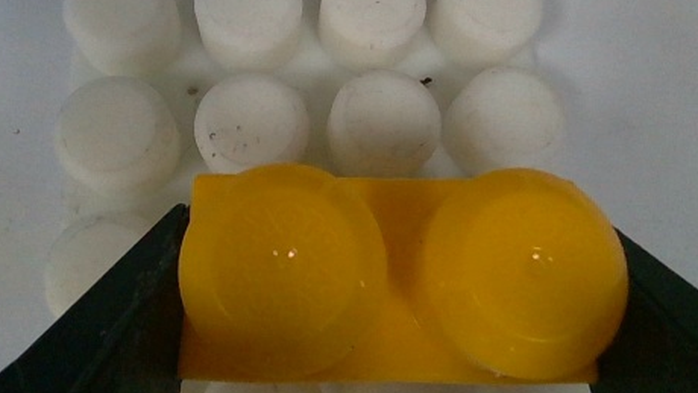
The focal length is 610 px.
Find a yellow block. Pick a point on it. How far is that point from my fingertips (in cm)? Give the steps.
Where the fingertips would meet: at (381, 229), depth ≈ 10.2 cm
Yellow block: at (489, 278), depth ≈ 7.4 cm
Ahead = object depth - fingertip depth = 7.4 - 10.2 = -2.8 cm
Right of the fingertips ≈ 1.1 cm
Down from the fingertips ≈ 0.1 cm
Total distance = √(ahead² + right² + down²) = √((-2.8)² + 1.1² + 0.1²) = 3.0 cm
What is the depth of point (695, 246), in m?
0.17
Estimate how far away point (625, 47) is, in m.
0.19
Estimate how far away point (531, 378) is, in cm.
7.5
